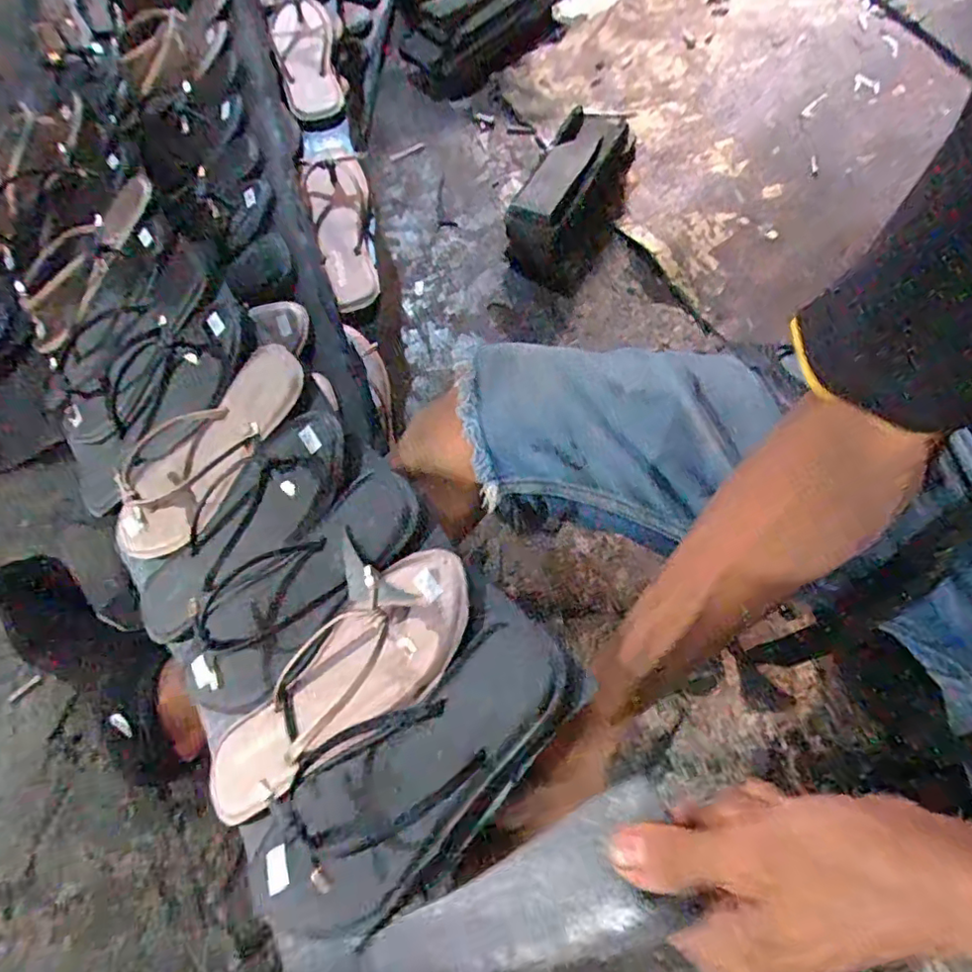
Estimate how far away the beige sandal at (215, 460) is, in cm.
52.1
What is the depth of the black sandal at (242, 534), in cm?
50.1
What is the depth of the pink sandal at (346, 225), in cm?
68.1
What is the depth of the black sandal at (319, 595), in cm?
45.6
